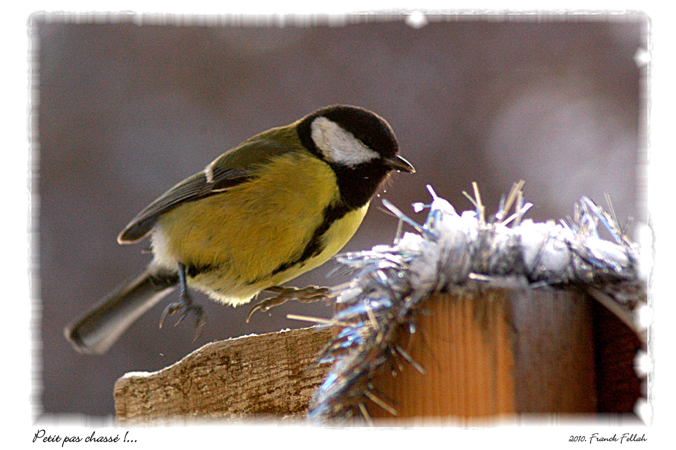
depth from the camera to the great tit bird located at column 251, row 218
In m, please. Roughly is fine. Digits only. 0.32
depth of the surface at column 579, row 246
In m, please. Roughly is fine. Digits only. 0.22
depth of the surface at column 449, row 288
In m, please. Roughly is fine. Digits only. 0.21
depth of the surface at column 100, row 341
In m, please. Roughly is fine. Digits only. 0.36
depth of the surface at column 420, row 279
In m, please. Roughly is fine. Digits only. 0.21
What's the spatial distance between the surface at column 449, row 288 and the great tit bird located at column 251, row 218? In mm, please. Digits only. 117
